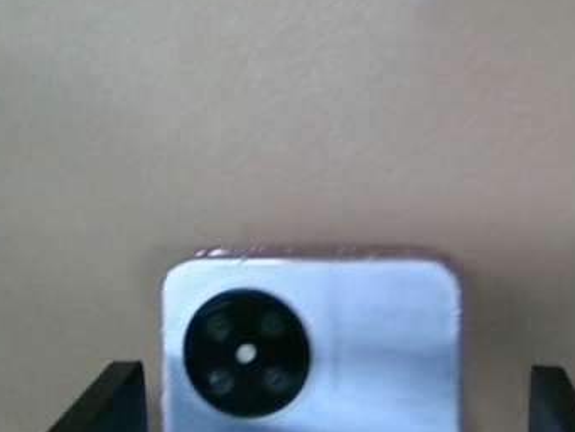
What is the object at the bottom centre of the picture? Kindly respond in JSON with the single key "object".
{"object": "phone"}
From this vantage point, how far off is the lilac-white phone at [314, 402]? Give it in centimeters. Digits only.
16.2
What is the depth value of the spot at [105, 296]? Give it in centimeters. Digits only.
19.0
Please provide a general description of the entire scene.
A pale, silvery phone with rounded corners lies face down on a plain tan surface, with a round black camera module visible on its back. The dark tips of a gripper appear at the lower left and lower right. The image is somewhat blurry, and much of the surface is empty.
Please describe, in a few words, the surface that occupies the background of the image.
A plain tan surface
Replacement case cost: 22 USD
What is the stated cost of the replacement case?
22 USD
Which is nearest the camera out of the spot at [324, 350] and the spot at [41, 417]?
spot at [324, 350]
